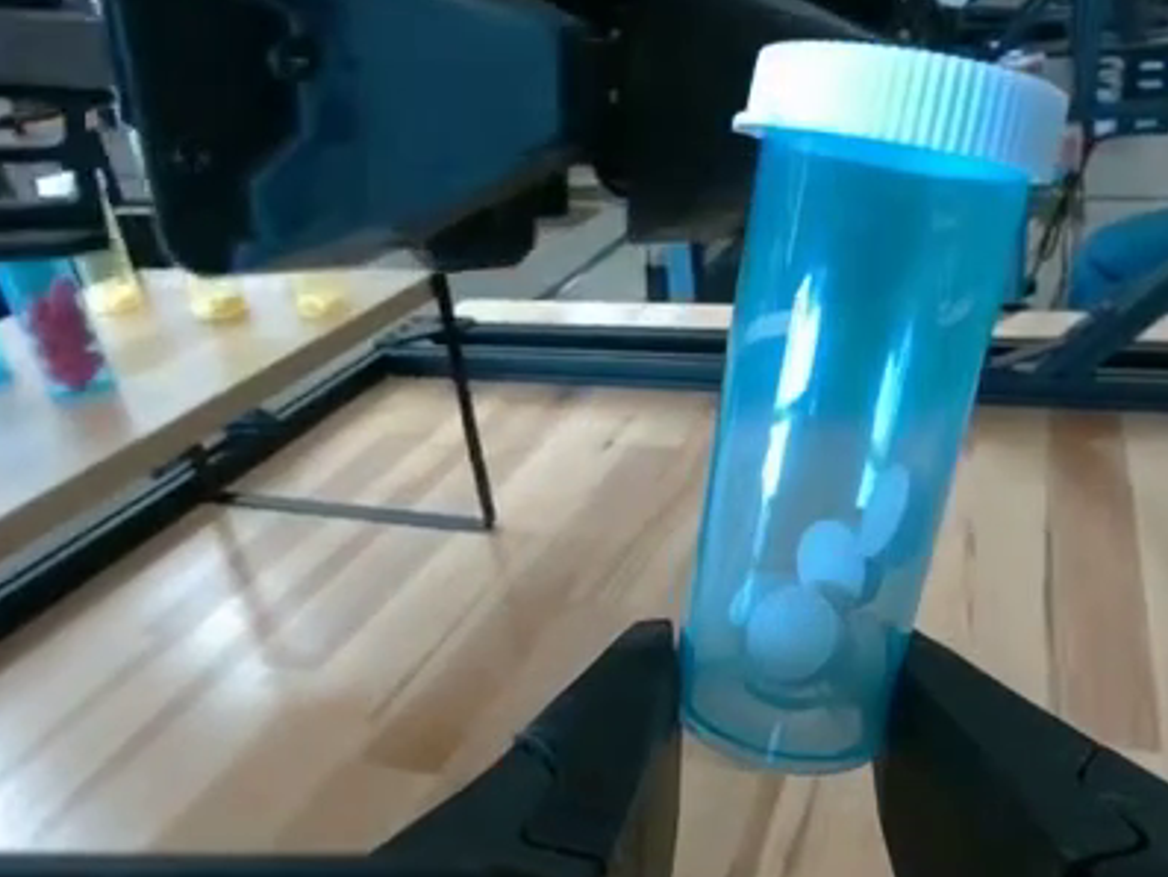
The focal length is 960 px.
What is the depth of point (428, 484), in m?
0.589
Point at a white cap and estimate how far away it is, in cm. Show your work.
Location: (948, 104)
Endpoints: (753, 78), (1063, 129)
Apparent size = √((1063 - 753)² + (129 - 78)²) = 314 px
Physical size ≈ 2.6 cm
Depth = focal length · physical size / apparent size = 960 · 2.6 / 314 = 7.9 cm
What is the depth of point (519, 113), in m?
0.113
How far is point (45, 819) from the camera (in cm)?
36.5
